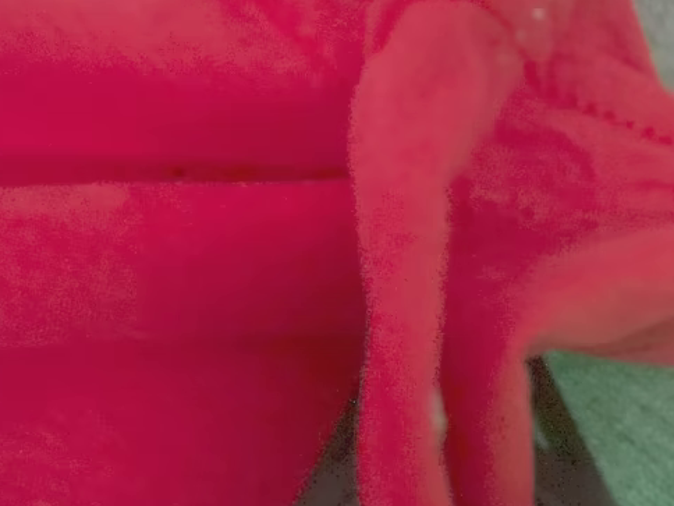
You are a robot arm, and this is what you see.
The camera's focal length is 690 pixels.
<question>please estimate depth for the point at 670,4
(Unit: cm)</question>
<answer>~10.8 centimeters</answer>
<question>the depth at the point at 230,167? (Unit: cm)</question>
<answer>~9.8 centimeters</answer>
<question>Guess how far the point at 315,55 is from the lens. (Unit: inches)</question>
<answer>~3.9 inches</answer>
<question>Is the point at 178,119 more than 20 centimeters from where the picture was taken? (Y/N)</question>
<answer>N</answer>
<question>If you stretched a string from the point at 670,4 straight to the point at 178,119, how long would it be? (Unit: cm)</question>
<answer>~8.1 centimeters</answer>
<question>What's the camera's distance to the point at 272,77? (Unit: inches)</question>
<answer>~3.8 inches</answer>
